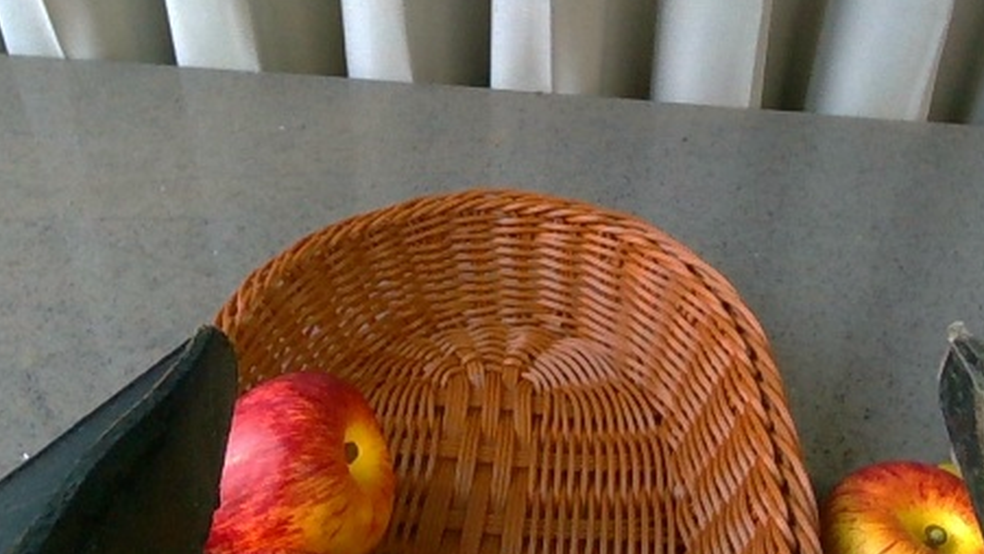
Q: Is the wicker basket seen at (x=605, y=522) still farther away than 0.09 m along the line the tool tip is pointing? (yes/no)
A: yes
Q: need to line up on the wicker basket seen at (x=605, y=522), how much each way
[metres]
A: right: 0.032 m; down: 0.216 m
